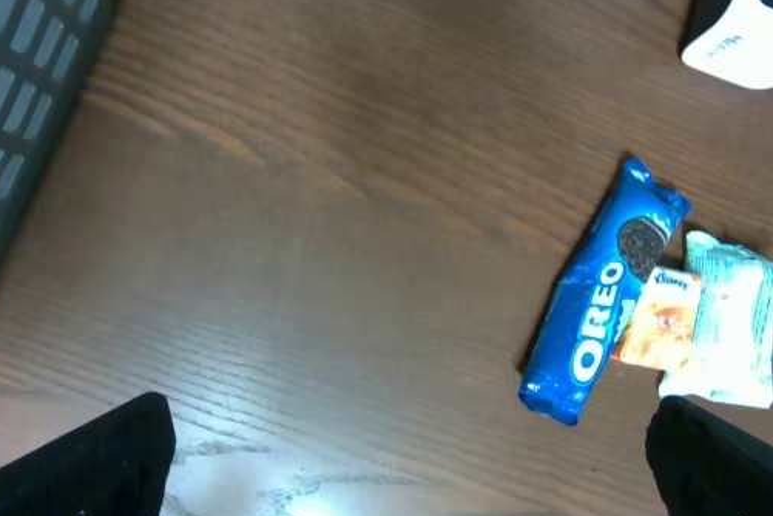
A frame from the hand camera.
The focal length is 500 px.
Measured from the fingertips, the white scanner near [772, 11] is 0.400 m away.
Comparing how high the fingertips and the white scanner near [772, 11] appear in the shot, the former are lower.
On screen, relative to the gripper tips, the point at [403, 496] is lower.
